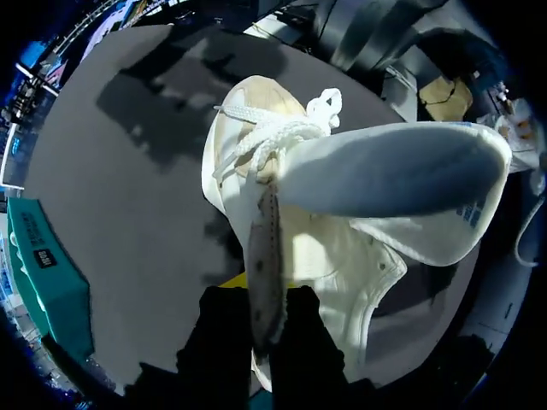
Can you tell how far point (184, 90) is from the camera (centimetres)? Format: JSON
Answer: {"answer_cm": 23.1}
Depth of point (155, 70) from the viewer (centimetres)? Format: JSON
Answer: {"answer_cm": 22.7}
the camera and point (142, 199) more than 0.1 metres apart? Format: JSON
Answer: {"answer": true}
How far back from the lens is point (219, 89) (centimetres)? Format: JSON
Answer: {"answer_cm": 23.6}
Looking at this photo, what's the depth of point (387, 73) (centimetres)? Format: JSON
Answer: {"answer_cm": 52.6}
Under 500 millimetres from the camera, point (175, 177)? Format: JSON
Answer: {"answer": true}
